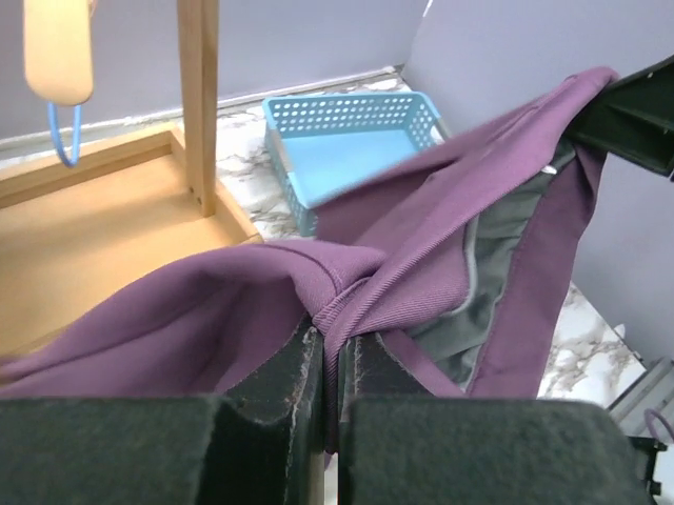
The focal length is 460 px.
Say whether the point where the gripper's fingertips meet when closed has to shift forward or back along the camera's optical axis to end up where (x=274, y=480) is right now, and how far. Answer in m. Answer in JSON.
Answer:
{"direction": "back", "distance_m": 0.097}

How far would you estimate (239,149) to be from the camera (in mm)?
731

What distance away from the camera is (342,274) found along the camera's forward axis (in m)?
0.121

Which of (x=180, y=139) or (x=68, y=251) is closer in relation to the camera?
(x=68, y=251)

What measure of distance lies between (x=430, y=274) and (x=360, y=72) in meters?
0.885

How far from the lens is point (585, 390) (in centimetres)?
65.0

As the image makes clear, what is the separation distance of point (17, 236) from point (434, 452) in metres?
0.666

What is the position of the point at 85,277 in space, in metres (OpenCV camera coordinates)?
(-0.301, 0.030, 0.562)

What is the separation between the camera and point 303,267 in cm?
12.6

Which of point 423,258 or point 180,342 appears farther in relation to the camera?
point 180,342

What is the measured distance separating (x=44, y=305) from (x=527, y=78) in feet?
2.553

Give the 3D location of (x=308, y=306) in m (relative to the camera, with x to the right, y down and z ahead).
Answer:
(-0.007, 0.014, 0.119)

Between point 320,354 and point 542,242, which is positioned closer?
point 320,354

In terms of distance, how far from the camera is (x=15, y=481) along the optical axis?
0.031 metres

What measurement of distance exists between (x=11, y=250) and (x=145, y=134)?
219 mm

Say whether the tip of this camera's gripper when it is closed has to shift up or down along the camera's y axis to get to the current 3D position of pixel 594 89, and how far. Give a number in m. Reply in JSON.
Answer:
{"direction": "up", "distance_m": 0.111}

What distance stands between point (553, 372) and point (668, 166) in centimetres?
49.1

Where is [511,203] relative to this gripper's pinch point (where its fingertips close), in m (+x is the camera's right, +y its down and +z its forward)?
(0.103, -0.050, 0.118)

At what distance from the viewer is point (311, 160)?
75.0 cm

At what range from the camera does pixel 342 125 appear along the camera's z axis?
0.783 m

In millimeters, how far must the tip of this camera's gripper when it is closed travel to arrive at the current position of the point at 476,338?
124

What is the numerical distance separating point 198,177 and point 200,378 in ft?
1.470

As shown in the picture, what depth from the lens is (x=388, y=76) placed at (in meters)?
0.945

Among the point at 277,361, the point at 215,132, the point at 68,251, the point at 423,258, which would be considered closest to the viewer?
the point at 277,361

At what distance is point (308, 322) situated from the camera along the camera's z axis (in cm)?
12.2

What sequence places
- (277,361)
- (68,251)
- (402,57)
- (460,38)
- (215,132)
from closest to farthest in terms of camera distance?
(277,361) → (215,132) → (68,251) → (460,38) → (402,57)

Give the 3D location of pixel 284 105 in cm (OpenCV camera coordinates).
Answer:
(-7.9, -22.4, 70.3)
